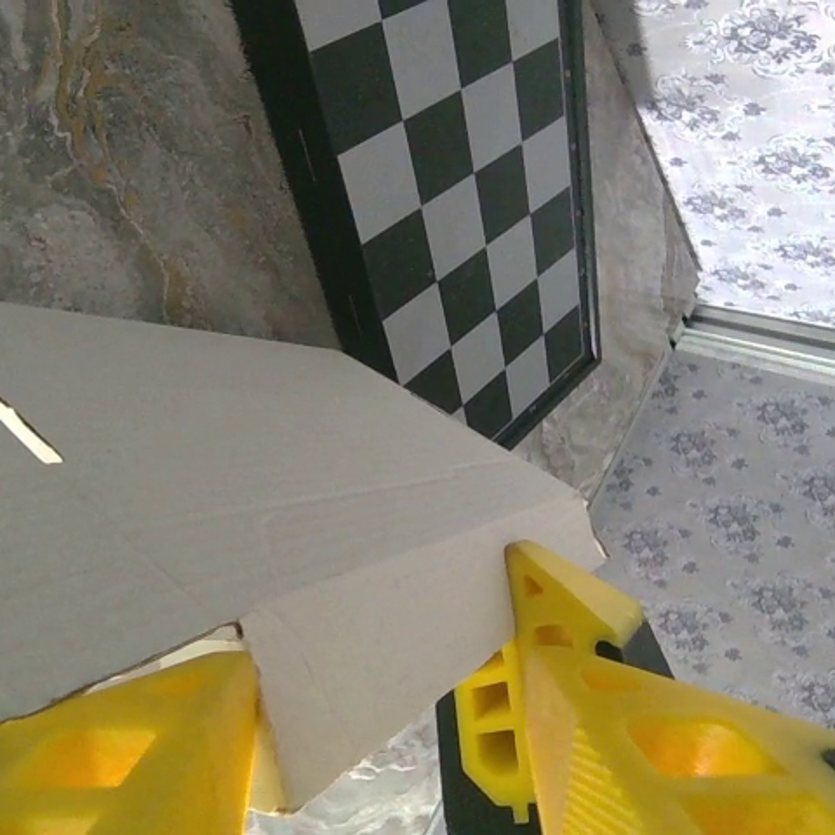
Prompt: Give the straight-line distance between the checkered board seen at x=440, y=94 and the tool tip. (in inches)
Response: 11.1 in.

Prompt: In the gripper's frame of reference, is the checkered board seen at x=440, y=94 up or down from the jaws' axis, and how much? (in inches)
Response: 2.8 in up.

